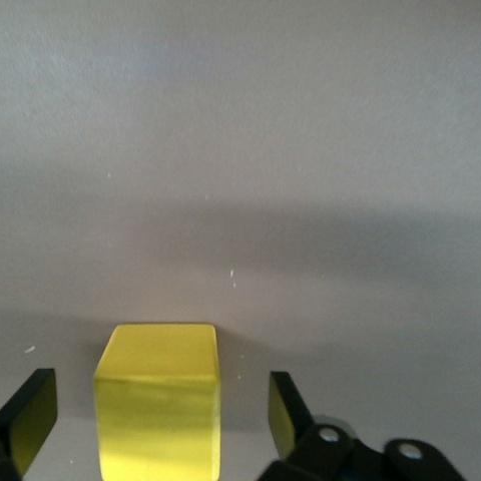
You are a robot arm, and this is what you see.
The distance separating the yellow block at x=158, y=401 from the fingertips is 16 mm.
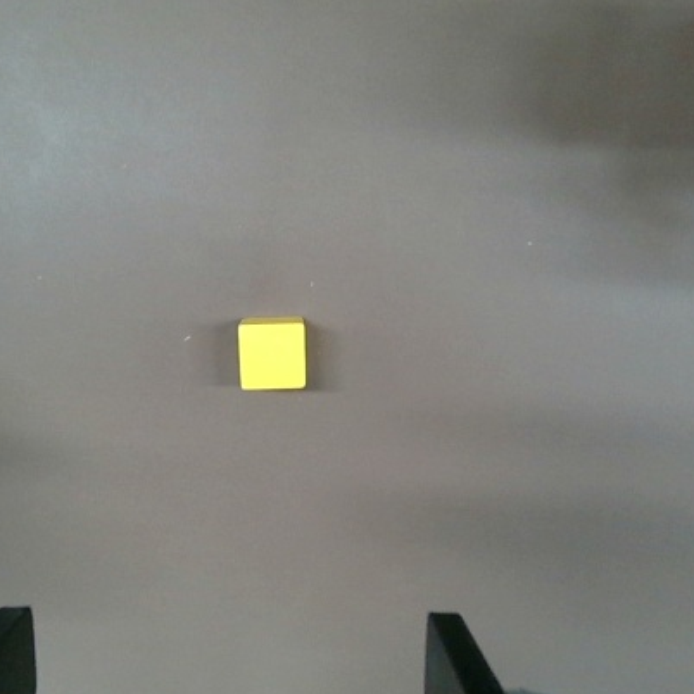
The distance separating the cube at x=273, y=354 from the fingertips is 350 mm.
